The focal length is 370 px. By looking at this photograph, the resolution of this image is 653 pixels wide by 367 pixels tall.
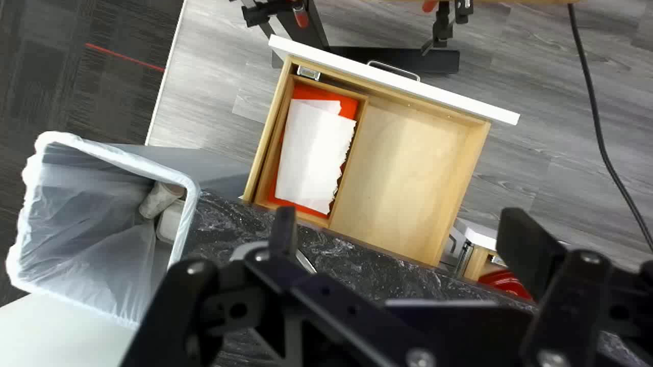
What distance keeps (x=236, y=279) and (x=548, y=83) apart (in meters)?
1.570

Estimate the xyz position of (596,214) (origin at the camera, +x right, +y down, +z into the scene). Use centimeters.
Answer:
(100.9, 11.4, 141.2)

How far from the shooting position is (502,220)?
0.519 ft

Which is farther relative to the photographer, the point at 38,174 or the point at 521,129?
the point at 521,129

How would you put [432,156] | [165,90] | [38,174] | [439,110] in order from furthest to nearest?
[165,90] > [38,174] > [432,156] > [439,110]

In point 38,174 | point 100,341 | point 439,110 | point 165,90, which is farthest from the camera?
point 165,90

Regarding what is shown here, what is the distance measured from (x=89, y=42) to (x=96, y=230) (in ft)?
2.964

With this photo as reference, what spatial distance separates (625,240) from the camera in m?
1.410

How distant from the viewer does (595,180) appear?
1400mm

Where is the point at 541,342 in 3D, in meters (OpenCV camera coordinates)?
(0.041, 0.031, 0.073)

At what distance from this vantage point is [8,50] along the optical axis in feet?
5.006

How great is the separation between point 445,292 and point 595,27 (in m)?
1.290

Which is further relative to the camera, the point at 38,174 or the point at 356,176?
the point at 38,174

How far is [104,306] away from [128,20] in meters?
1.150

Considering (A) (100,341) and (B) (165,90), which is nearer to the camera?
(A) (100,341)

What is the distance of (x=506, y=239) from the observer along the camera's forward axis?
15.5cm

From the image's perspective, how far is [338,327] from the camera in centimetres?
8.0

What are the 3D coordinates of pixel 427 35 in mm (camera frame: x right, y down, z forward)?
(356, -539, 1354)

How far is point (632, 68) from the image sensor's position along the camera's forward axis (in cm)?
134.4

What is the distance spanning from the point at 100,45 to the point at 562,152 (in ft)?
6.036

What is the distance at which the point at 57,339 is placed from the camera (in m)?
1.011

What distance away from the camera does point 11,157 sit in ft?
5.175

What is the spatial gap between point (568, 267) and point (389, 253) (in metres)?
0.524
